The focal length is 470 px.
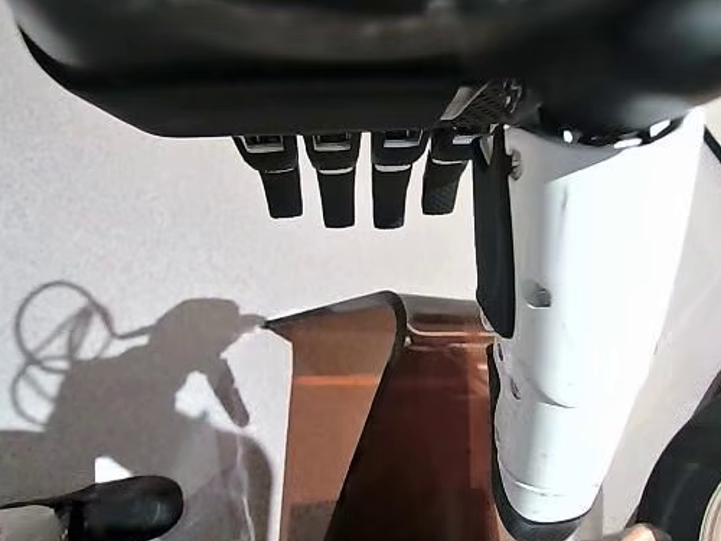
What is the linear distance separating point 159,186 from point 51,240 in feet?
0.460

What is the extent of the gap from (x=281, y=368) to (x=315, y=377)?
4.7 centimetres

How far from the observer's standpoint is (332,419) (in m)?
0.609

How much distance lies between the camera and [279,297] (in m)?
0.631

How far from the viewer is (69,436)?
0.483 meters

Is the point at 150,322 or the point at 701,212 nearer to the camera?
the point at 150,322

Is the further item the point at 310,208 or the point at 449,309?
the point at 310,208

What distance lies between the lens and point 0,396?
1.540 feet

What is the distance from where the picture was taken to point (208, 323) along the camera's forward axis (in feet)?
1.903

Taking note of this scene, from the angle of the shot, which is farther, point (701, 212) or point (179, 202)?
point (701, 212)

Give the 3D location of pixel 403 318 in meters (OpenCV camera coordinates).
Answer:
(0.027, 0.031, 0.302)

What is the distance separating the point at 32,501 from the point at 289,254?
386 millimetres

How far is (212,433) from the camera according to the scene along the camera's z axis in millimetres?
543

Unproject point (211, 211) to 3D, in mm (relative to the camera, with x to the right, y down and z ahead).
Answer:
(-205, -81, 628)

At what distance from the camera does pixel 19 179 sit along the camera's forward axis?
0.538 metres

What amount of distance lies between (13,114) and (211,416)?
440 millimetres

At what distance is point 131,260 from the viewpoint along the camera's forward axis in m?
0.564

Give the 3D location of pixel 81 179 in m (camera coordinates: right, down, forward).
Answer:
(-0.346, -0.113, 0.568)

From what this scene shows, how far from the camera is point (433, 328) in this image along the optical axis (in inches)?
12.22

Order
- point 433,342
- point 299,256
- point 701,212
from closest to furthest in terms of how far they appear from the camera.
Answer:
1. point 433,342
2. point 299,256
3. point 701,212

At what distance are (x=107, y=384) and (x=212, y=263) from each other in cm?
18.5

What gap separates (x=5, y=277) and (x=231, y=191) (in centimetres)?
27.9

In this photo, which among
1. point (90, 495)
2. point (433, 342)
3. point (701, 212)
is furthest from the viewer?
point (701, 212)
